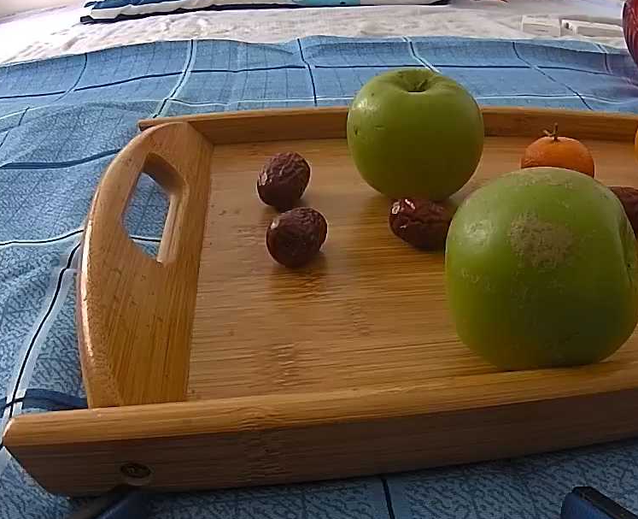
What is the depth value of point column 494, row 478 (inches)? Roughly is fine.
About 6 inches.
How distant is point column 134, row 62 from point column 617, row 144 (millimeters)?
Just about 438 millimeters.
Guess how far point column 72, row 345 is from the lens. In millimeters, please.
Point column 72, row 345 sits about 203 millimeters away.
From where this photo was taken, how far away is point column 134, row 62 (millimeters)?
That's 582 millimeters.
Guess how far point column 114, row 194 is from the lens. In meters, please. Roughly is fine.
It's about 0.23 meters away.
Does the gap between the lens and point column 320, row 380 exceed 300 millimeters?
no
